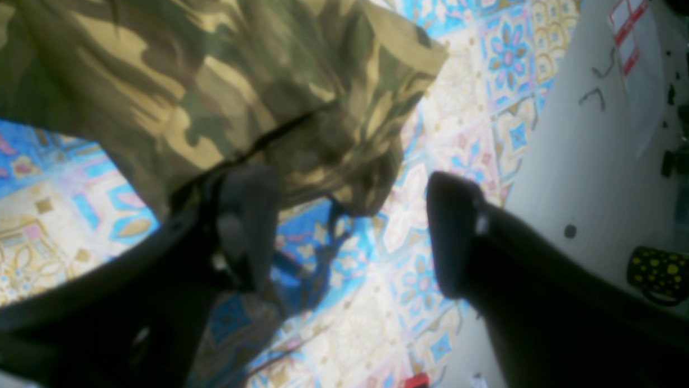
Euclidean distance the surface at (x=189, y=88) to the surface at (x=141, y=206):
3.1 inches
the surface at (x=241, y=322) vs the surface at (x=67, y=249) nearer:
The surface at (x=67, y=249)
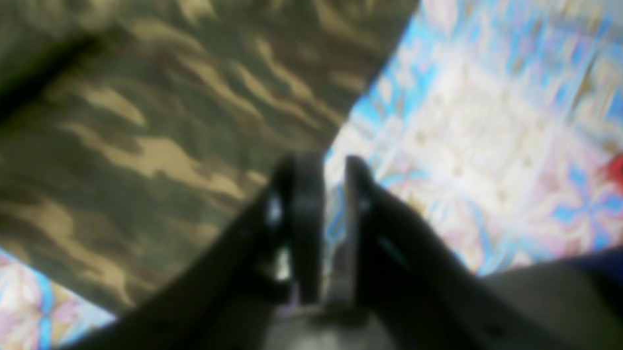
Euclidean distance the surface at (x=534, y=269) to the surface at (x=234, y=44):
9.1 inches
